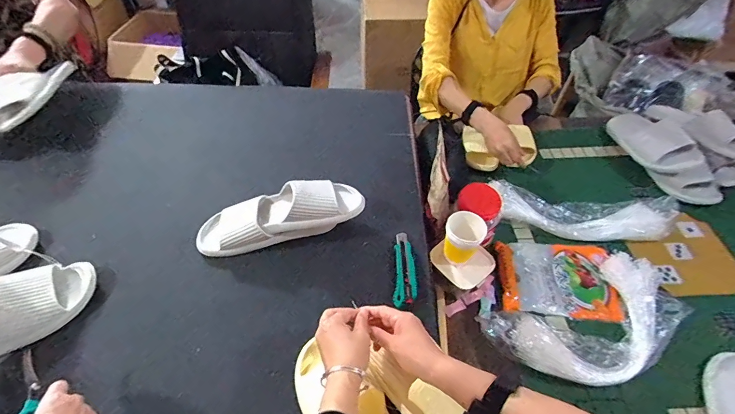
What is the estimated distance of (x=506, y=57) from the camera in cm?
110.1

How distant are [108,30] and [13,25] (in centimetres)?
111.7

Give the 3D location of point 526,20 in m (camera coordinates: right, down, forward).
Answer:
(0.453, -0.531, 1.088)

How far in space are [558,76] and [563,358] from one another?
84.5cm

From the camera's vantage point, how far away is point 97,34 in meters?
1.953

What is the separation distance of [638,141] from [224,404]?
1.084 meters

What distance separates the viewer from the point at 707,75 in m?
1.259

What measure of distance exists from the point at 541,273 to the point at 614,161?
1.468 ft

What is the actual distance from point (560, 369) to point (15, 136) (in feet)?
4.215

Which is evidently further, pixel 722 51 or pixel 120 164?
pixel 722 51

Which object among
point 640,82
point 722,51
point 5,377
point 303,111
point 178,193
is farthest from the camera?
point 722,51

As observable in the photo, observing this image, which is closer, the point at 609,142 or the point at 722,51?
the point at 609,142

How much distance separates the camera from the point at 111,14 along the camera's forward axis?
2076 mm

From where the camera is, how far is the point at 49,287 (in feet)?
2.078

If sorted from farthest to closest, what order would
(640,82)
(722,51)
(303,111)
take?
(722,51), (640,82), (303,111)

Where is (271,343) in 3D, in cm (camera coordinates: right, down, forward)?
(-15.8, 22.3, 62.6)

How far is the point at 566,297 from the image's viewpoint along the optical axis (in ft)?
2.536

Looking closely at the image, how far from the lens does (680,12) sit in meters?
2.022

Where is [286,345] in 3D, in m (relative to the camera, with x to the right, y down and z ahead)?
(-0.133, 0.226, 0.625)

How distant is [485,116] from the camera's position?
3.132 ft

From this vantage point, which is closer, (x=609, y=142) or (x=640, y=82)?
(x=609, y=142)

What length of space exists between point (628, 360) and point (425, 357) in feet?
1.465

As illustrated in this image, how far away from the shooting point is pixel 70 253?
2.343 ft
